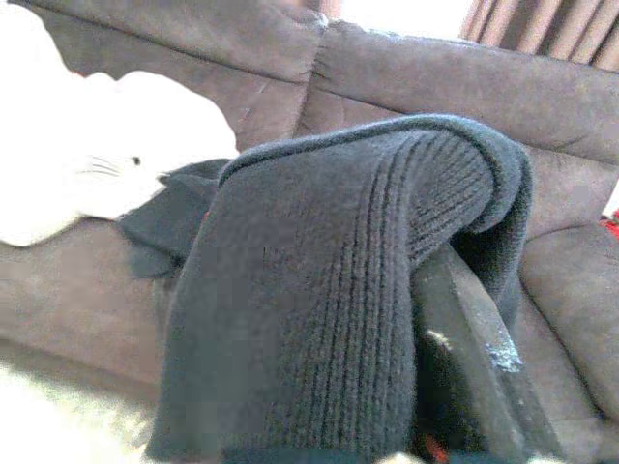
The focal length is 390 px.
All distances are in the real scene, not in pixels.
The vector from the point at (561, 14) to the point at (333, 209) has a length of 140.8 cm.
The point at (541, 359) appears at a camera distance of 74.1 cm.
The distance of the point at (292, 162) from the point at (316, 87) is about 99.2 cm.
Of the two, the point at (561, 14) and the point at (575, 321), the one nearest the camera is the point at (575, 321).
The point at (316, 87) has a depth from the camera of 100.8 cm.
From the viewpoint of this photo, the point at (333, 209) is 6.4 cm away.
